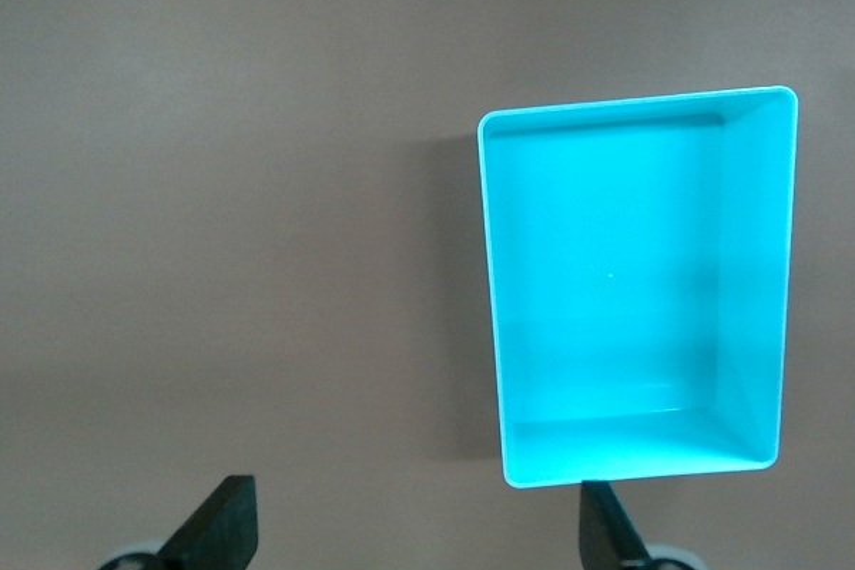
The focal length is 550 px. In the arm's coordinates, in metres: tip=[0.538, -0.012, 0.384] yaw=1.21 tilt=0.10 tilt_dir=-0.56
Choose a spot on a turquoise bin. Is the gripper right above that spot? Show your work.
Turquoise bin: at (637, 214)
Going straight down, the gripper lands at: (452, 264)
Error right in the picture ≈ 0.180 m
Error up in the picture ≈ 0.048 m
Picture right, in the arm's axes = (cos(yaw), sin(yaw)) = (cos(1.21), sin(1.21)) = (0.353, 0.936)
Picture up, in the arm's axes = (-sin(yaw), cos(yaw)) = (-0.936, 0.353)
Move = error right × picture right + error up × picture up = 0.180 × (0.353, 0.936) + 0.048 × (-0.936, 0.353) = (0.019, 0.185) m
Target = tip + move = (0.538, -0.012) + (0.019, 0.185) = (0.557, 0.173) m
Length of the move = √(0.019² + 0.185²) = 0.186 m
Lined up (within 0.02 m)? 0.186 ≥ 0.02, so no
